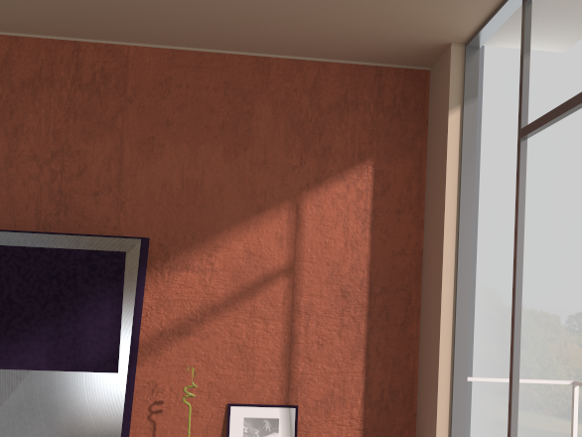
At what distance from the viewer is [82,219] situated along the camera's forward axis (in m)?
5.82

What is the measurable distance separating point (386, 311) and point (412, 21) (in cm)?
192

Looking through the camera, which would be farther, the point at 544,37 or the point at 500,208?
the point at 500,208

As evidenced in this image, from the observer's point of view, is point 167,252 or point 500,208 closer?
point 167,252

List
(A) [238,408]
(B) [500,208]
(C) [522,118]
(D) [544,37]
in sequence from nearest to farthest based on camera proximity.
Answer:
(C) [522,118] < (D) [544,37] < (A) [238,408] < (B) [500,208]

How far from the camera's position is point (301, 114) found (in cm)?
599

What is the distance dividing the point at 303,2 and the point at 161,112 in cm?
142

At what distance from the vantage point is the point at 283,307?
5.85m

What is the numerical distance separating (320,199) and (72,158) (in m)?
1.63

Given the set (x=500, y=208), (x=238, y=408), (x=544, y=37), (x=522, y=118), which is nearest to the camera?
(x=522, y=118)

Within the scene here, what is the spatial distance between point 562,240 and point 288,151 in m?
17.5

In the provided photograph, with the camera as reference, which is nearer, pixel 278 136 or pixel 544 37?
pixel 544 37

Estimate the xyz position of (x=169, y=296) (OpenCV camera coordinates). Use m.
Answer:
(-0.79, 0.51, 5.81)

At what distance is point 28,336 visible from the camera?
530 cm

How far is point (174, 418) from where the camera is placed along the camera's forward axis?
5731 mm

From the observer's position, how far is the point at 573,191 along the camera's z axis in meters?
22.0

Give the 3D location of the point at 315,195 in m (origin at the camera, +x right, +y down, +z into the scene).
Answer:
(0.17, -0.16, 5.94)

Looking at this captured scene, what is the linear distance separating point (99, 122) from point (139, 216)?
0.66 meters

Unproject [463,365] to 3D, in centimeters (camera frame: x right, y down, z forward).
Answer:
(105, 90, 529)

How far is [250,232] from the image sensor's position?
5888mm

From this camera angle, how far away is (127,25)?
5593 mm

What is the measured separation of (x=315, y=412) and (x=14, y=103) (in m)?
2.80

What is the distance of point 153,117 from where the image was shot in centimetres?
592
